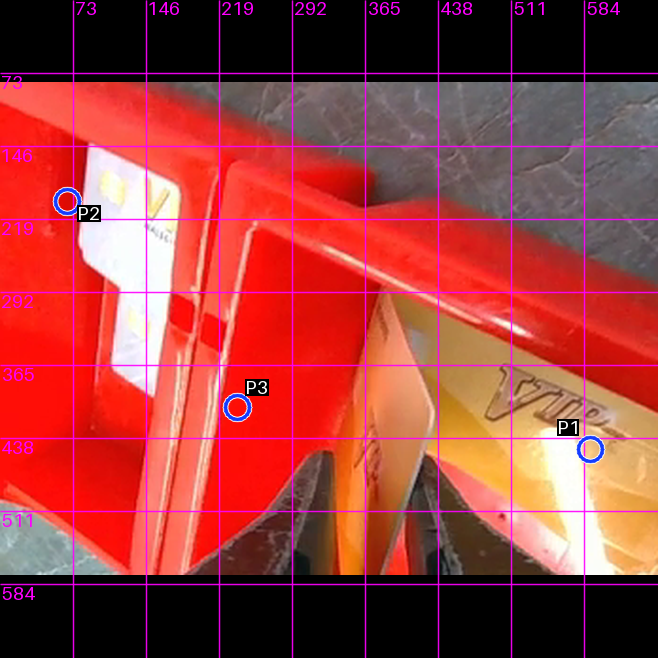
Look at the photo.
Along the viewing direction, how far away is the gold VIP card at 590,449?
6.6 inches

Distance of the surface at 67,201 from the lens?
10.2 inches

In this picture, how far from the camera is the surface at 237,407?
6.6 inches

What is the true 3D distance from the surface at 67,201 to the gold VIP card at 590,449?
7.4 inches

